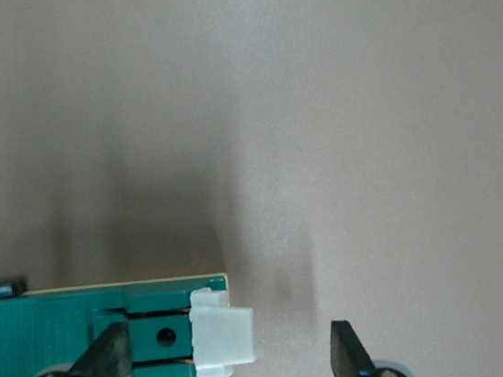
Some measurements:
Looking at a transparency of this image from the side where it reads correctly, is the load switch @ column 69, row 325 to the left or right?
left
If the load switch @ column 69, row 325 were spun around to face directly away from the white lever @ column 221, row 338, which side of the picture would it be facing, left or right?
left
